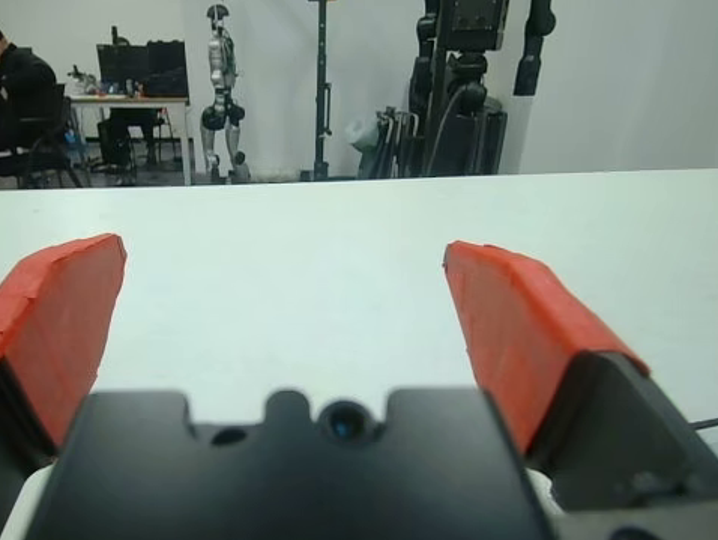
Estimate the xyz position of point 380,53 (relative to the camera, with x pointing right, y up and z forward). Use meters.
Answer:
(0.124, 1.328, 2.904)

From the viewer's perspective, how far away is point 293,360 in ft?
0.774

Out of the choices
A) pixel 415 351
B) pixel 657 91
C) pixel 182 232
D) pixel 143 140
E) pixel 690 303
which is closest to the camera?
pixel 415 351

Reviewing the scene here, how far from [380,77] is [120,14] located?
227.5 centimetres

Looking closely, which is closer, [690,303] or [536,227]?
[690,303]

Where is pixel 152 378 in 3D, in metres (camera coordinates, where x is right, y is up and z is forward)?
(-0.102, -0.054, 0.210)

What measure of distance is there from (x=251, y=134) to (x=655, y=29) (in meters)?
2.404

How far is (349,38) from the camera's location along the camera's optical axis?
9.360 feet

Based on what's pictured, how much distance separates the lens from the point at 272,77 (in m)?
2.973

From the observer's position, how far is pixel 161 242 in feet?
1.338

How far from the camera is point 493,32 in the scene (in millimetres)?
1563

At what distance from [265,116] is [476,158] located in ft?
5.614

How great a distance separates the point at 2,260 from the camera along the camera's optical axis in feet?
1.119

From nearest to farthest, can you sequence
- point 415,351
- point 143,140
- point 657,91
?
point 415,351 → point 657,91 → point 143,140

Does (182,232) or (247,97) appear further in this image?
(247,97)

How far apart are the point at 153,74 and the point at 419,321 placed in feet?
12.300

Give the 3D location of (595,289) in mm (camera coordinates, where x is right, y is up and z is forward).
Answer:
(172, -15, 364)

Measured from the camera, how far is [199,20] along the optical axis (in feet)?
8.991

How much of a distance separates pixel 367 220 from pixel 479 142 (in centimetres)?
147.5

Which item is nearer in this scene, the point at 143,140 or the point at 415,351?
the point at 415,351

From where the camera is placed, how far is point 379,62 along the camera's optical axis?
292.1 centimetres

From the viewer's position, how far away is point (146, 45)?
3273mm

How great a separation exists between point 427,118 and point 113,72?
108.71 inches
